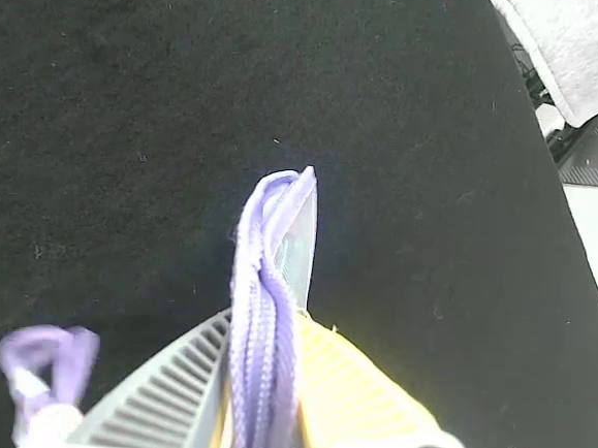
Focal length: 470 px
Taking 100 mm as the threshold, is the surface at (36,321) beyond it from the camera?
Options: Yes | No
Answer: Yes
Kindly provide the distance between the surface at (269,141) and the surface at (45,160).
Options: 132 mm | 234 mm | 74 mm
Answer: 132 mm
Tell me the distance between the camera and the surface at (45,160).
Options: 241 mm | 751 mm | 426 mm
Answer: 241 mm
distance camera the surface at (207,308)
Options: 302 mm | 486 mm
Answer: 302 mm
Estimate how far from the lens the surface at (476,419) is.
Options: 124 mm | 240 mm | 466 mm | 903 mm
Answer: 466 mm
